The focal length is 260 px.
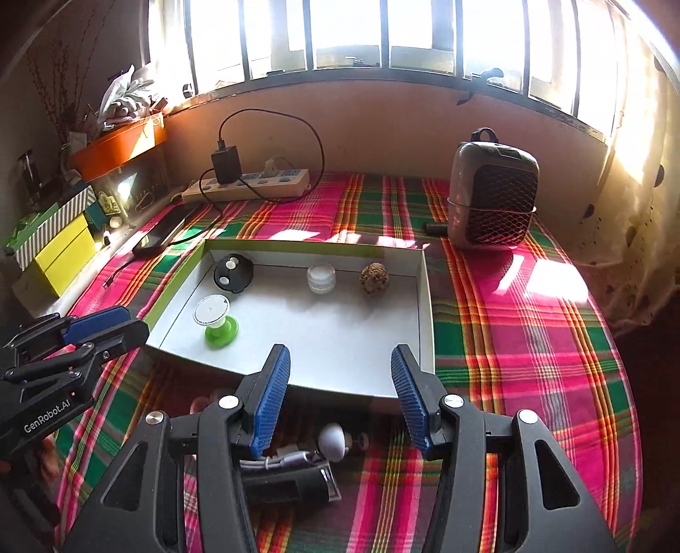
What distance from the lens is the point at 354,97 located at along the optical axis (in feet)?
1.281

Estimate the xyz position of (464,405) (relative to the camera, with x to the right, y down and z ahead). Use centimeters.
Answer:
(4.1, 3.9, 7.2)

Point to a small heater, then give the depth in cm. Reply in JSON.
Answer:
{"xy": [490, 196], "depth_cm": 23.6}

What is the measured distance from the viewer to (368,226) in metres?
0.339

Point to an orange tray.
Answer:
(119, 146)

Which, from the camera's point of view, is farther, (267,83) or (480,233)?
(267,83)

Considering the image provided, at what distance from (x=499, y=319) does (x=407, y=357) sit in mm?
171

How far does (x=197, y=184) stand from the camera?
0.463 m

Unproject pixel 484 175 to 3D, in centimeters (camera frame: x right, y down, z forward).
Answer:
(15.2, -11.4, 22.4)

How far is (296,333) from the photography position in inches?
8.61

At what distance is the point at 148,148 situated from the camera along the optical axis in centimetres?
39.8

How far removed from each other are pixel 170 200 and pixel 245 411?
609 mm

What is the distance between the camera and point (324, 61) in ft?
1.207

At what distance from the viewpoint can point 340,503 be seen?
0.398ft

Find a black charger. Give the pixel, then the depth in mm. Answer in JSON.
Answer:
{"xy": [227, 165], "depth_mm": 414}

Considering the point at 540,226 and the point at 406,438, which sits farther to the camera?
the point at 540,226

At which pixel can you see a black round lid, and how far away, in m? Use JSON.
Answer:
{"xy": [233, 272], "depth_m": 0.251}

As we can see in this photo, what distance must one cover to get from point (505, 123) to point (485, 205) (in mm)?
289

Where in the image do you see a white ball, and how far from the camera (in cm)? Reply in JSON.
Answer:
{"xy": [332, 443], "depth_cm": 13.3}

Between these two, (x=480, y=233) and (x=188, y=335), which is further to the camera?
(x=480, y=233)

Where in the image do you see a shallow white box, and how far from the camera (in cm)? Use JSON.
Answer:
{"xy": [425, 297], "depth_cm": 20.8}

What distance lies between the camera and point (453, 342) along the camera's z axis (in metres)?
0.206

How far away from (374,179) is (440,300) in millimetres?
313
